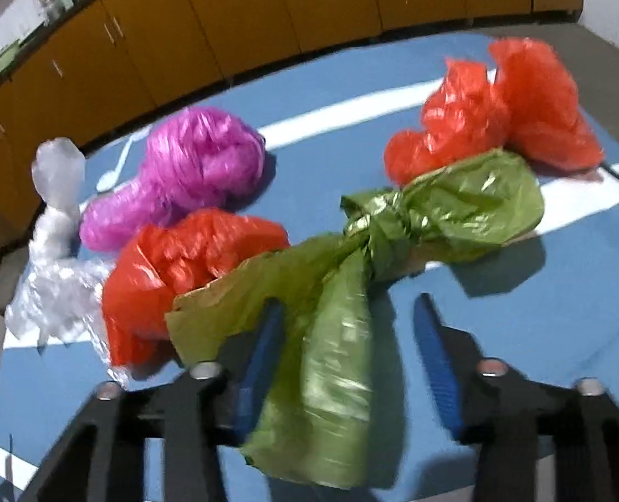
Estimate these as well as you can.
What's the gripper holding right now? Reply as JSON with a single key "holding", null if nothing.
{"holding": null}
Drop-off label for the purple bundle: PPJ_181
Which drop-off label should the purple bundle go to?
The purple bundle should go to PPJ_181.
If you measured straight from the knotted green bag at <379, 241> to point <154, 185> with a ruler, what would you get in cm? Tell me briefly.
Roughly 14.9 cm.
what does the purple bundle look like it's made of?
It looks like thin, crinkly plastic.
Work out how far the knotted green bag at <379, 241> is from the camera's viewpoint. Give it in cm. Answer in a sentence.
Its depth is about 13.9 cm.
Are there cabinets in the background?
Yes, along the top.
